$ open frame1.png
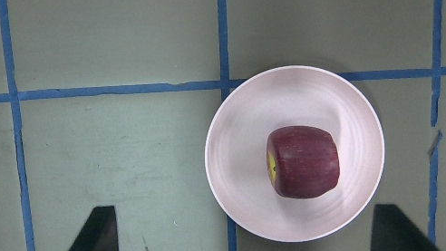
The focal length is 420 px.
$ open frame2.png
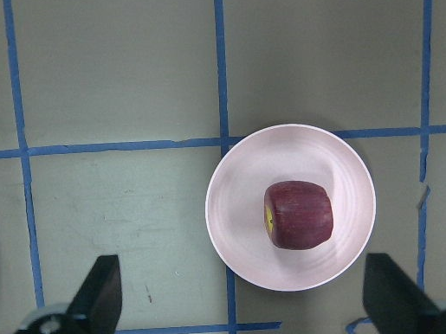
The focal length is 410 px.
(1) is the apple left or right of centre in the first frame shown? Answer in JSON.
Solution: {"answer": "right"}
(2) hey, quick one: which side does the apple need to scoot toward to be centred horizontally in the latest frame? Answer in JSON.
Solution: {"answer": "left"}
